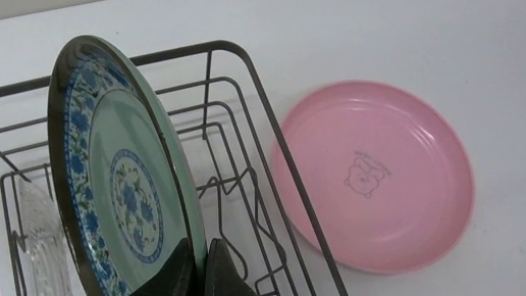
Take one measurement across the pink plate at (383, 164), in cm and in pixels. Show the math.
Actual size: about 19.8 cm
Edges: (349, 81), (424, 266)
Size in pixels = sqrt((424 - 349)^2 + (266 - 81)^2) = 200 px
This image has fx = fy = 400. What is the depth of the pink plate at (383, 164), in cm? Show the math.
Distance from the camera = focal length * actual size / size in pixels = 400 * 19.8 / 200 = 39.6 cm
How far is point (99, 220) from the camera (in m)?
0.224
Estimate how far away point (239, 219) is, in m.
0.381
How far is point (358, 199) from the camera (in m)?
0.395
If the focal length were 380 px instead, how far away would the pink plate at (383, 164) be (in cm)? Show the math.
Distance from the camera = focal length * actual size / size in pixels = 380 * 19.8 / 200 = 37.6 cm
